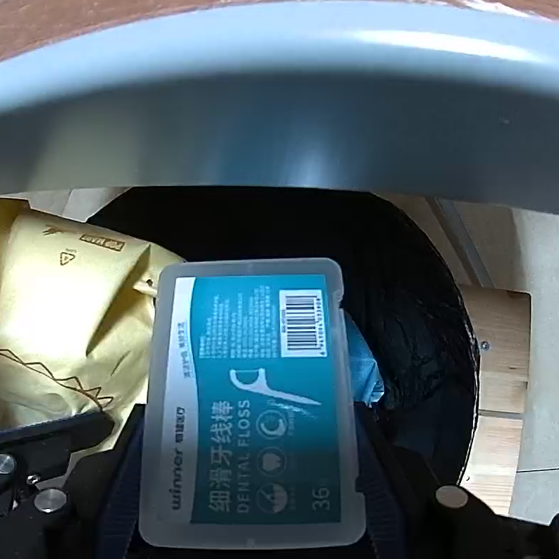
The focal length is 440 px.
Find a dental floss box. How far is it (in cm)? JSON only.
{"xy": [247, 401], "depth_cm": 10.4}
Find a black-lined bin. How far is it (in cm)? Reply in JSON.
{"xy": [421, 330], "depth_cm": 17.4}
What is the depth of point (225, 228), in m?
0.197
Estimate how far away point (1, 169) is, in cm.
9.0
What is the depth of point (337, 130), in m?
0.064
